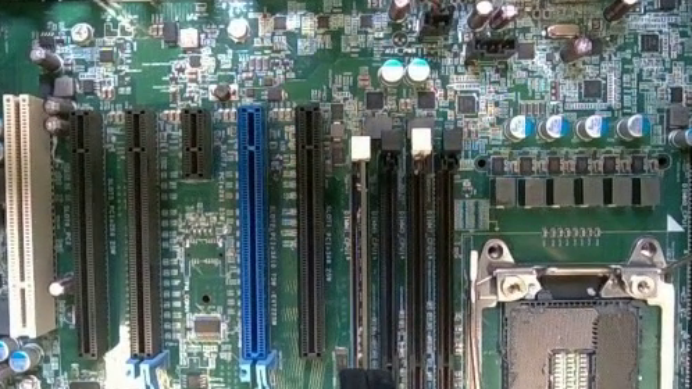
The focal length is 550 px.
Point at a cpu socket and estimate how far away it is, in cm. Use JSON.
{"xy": [571, 360], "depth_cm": 20.0}
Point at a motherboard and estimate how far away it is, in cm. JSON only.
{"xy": [202, 228], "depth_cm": 20.4}
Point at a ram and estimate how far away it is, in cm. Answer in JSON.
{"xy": [388, 277], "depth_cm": 19.9}
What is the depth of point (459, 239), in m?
0.20
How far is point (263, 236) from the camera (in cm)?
19.7
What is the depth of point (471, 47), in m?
0.19
